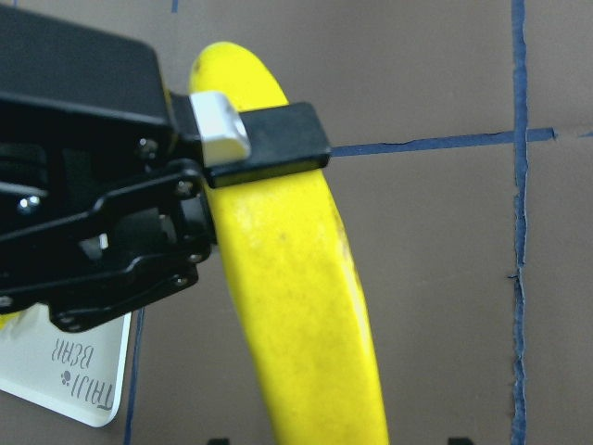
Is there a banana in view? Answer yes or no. yes
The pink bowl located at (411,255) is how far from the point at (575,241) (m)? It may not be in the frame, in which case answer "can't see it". can't see it
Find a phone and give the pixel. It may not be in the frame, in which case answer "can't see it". can't see it
